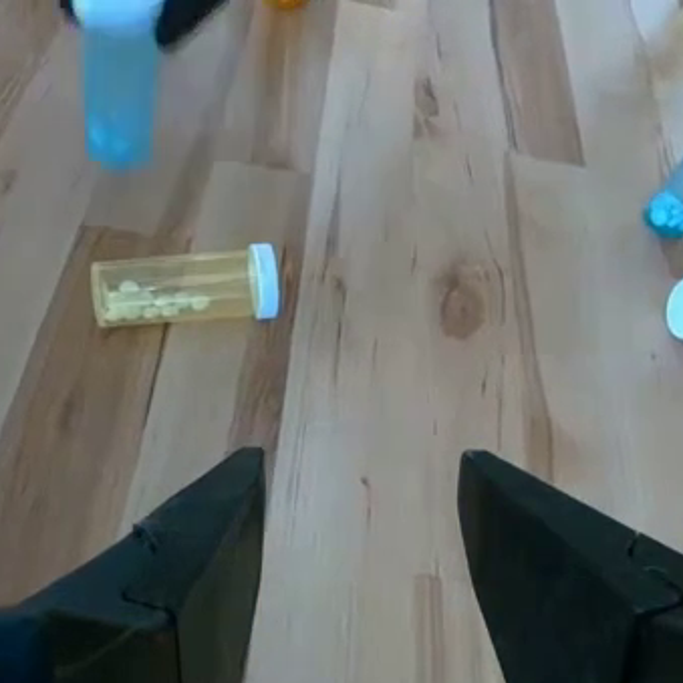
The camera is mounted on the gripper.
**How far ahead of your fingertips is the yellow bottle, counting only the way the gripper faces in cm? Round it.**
14 cm in the pointing direction.

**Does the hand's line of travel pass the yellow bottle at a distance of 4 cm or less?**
no

